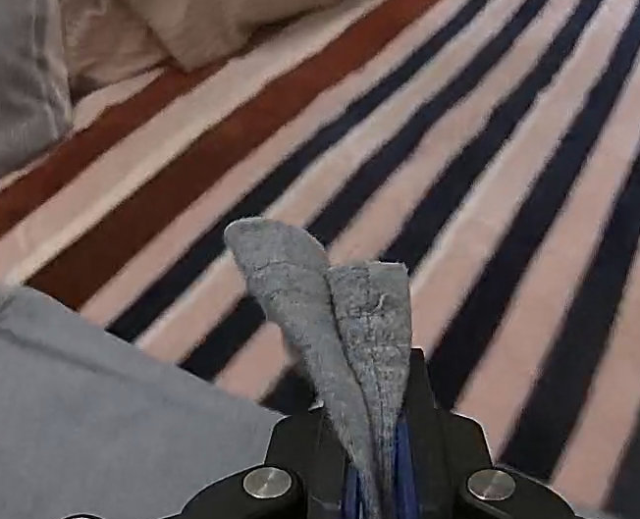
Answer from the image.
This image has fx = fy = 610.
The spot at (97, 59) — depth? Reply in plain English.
67.8 centimeters or so.
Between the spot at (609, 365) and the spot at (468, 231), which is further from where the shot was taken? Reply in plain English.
Looks like the spot at (468, 231).
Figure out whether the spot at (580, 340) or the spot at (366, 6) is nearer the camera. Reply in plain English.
Should be the spot at (580, 340).
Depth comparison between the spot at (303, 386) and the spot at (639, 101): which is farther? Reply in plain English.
The spot at (639, 101) sits farther back.
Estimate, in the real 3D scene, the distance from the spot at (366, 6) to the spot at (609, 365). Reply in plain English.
Somewhere around 60.1 centimeters.
